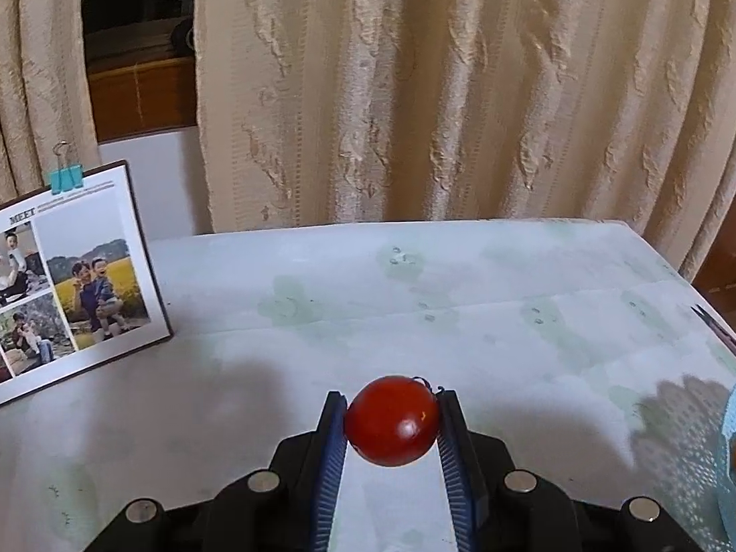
Can I get the width of the small red tomato at (394, 419)? [inches] Digits only.
1.0

Say the depth of the small red tomato at (394, 419). [inches] Digits only.
4.3

